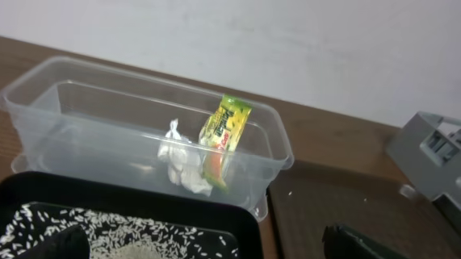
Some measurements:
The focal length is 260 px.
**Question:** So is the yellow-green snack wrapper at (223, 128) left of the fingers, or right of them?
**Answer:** right

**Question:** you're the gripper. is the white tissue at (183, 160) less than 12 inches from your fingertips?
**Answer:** yes

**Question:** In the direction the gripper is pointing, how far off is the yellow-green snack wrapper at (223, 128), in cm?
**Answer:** 27.3 centimeters

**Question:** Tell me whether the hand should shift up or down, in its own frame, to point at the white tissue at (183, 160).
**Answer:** down

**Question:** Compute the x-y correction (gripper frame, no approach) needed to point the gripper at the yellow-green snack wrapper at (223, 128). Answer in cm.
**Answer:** right: 2.6 centimeters / down: 7.0 centimeters

